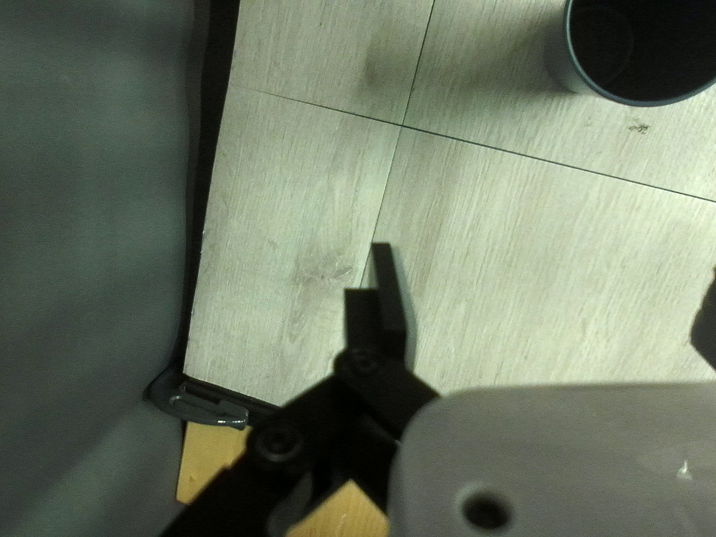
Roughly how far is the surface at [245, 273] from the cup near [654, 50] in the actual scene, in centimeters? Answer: 36.4 cm.
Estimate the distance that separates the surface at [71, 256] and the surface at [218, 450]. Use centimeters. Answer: 28.3 cm.
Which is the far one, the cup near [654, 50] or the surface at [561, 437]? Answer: The cup near [654, 50].
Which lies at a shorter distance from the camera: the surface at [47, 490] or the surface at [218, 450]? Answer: The surface at [47, 490].
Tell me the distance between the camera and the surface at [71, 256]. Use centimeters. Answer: 37.9 cm.
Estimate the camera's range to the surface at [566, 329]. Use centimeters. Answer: 46.5 cm.
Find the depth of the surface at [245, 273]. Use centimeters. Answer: 50.4 cm.
